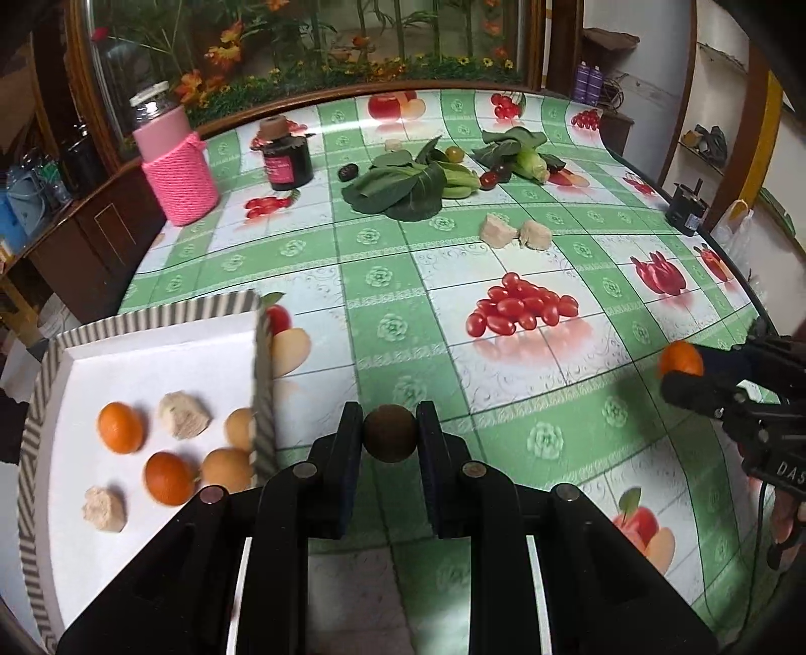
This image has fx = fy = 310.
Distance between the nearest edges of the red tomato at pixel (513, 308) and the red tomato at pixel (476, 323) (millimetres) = 14
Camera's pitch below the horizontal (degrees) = 53
